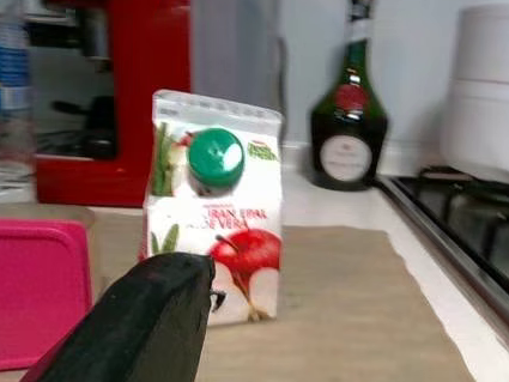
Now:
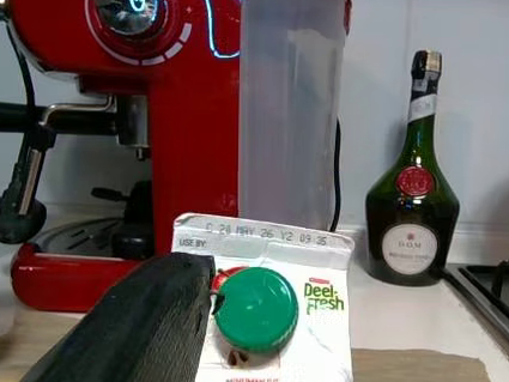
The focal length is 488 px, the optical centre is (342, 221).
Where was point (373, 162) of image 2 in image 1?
[316, 83]
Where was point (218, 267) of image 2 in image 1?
[187, 131]
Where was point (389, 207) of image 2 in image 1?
[328, 121]
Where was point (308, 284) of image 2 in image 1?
[250, 143]
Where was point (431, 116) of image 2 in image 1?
[366, 40]
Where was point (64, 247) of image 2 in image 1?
[34, 149]
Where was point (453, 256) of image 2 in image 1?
[386, 169]
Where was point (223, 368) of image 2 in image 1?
[194, 198]
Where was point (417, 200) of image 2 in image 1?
[352, 115]
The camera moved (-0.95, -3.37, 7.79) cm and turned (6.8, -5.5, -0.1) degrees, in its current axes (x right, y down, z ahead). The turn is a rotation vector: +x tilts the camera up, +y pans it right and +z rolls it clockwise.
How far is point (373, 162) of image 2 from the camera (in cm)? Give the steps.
Match in image 1: (316, 83)
Lens distortion: small
Without the rotation = (316, 83) rotated by (-6.8, 5.5, 0.1) degrees = (363, 144)
Parallax in y = 144 - 162 = -18 px
Pixels from centre = 144 - 221 = -77 px
Depth = (focal length · move down - pixels from centre · move ahead) / parallax = (488 · (-3.37) - (-77) · 7.79) / (-18) = (-1644.56 - (-599.83)) / (-18) = -1044.73 / (-18) = 58.0 cm
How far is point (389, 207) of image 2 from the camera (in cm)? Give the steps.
Match in image 1: (328, 121)
Lens distortion: small
Without the rotation = (328, 121) rotated by (-6.8, 5.5, 0.1) degrees = (375, 180)
Parallax in y = 180 - 207 = -27 px
Pixels from centre = 180 - 221 = -41 px
Depth = (focal length · move down - pixels from centre · move ahead) / parallax = (488 · (-3.37) - (-41) · 7.79) / (-27) = (-1644.56 - (-319.39)) / (-27) = -1325.17 / (-27) = 49.1 cm
